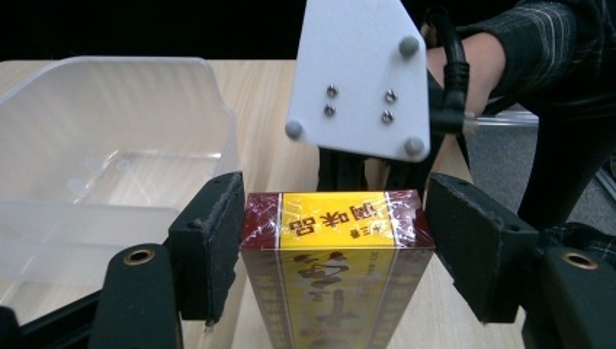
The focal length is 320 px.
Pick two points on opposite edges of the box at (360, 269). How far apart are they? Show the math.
True span ≈ 5.1 cm
Endpoints: (247, 271), (425, 268)
Span in the image = √((425 - 247)² + (271 - 268)²) = 178 px
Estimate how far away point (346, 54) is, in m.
0.120
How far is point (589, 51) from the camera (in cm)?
25.3
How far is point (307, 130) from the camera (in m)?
0.127
